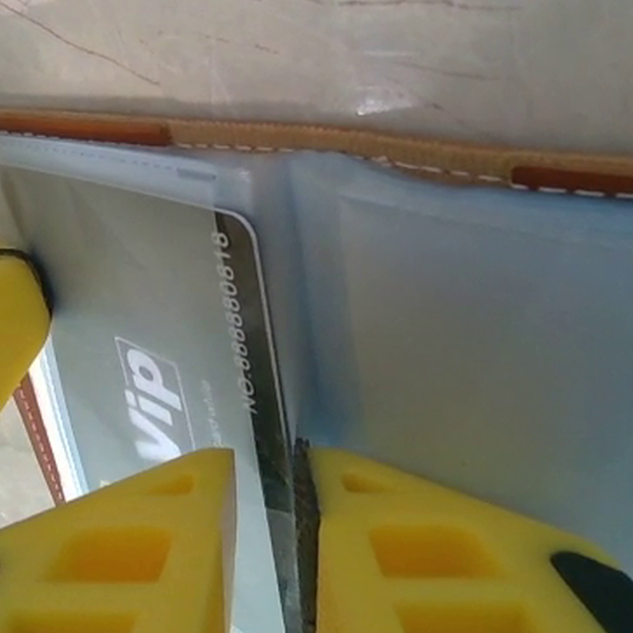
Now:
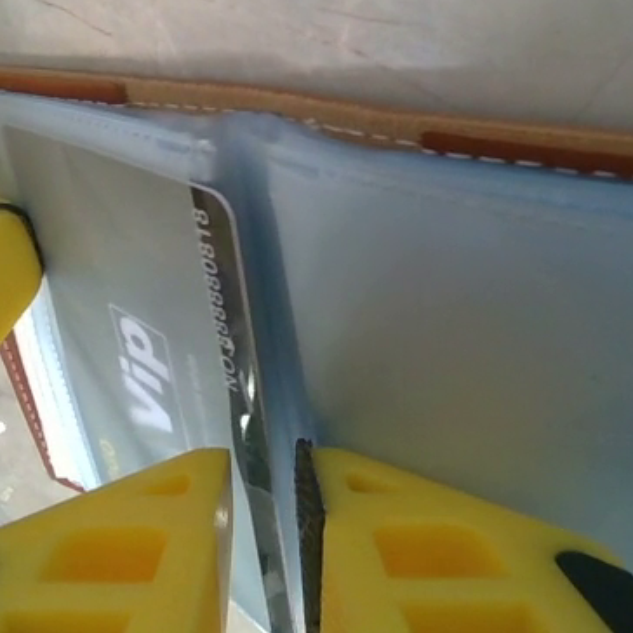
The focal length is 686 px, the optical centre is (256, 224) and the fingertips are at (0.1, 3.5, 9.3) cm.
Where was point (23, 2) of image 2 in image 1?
[60, 50]
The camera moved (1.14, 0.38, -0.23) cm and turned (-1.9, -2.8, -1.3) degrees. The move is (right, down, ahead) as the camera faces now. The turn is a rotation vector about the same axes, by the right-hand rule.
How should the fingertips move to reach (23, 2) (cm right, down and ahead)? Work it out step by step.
In image 1: (60, 50)
Lens distortion: small
Without the rotation = (60, 50) rotated by (1.9, 2.8, 1.3) degrees = (98, 24)
Parallax in x = 98 - 23 = 75 px
Pixels from centre = 98 - 256 = -158 px
Depth = (focal length × move right - pixels from centre × move ahead) / parallax = (686 × 1.14 - (-158) × (-0.23)) / 75 = (782.04 - 36.34) / 75 = 745.7 / 75 = 9.9 cm
Right of the camera = (x - centre x) × depth / focal length = (23 - 256) × 9.9 / 686 = -3.4 cm
Down from the camera = (y - centre y) × depth / focal length = (2 - 224) × 9.9 / 686 = -3.2 cm
Offset = (right, down, depth) - fingertips = (-3.4, -3.2, 9.9) - (0.1, 3.5, 9.3) = (-3.5, -6.7, 0.6) cm
Would closing now pinch that exact spot? no
